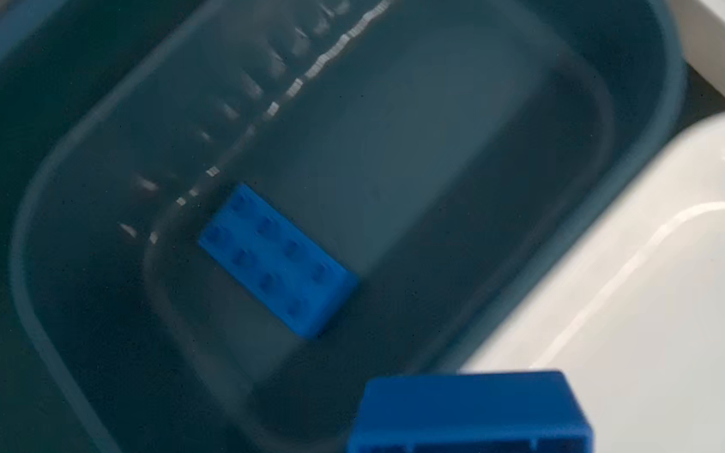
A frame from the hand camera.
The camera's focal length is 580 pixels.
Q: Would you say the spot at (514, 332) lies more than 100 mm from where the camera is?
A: Yes.
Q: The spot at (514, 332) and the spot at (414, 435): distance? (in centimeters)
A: The real-world distance between the spot at (514, 332) and the spot at (414, 435) is approximately 12.5 cm.
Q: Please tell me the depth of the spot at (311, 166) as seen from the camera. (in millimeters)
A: Looking through the camera, the spot at (311, 166) is about 279 mm away.
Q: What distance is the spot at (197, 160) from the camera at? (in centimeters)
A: The estimated depth of the spot at (197, 160) from the camera is 28.1 cm.
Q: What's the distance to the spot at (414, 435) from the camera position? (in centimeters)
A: In this image, the depth of the spot at (414, 435) is roughly 7.1 cm.
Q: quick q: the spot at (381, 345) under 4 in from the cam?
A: No.
